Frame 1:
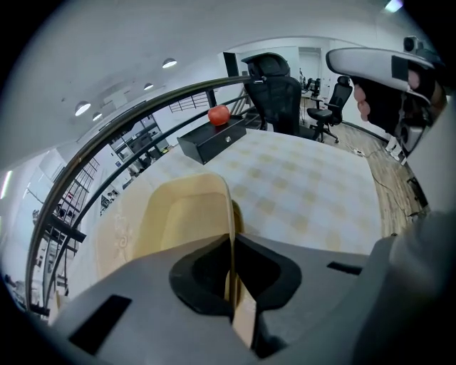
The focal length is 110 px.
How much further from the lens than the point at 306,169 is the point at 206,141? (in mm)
About 65 millimetres.
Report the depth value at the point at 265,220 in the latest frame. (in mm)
About 192 millimetres.
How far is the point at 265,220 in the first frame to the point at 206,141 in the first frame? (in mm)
About 270 millimetres.
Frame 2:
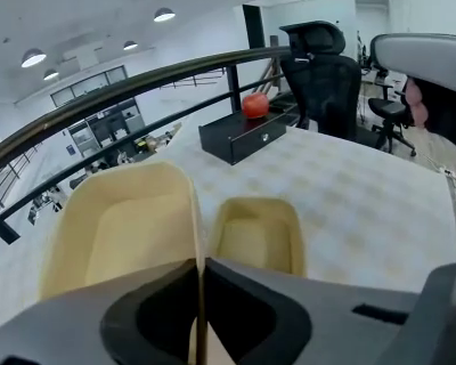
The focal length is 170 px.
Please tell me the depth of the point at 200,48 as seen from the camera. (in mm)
About 4301 millimetres.
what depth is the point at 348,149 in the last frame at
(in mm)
About 440 millimetres.
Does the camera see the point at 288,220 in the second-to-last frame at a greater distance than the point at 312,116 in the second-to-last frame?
No.
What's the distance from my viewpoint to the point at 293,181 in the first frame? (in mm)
About 236 millimetres.
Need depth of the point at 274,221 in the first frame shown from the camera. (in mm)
About 187 millimetres.
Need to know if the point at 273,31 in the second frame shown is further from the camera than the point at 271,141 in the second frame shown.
Yes.
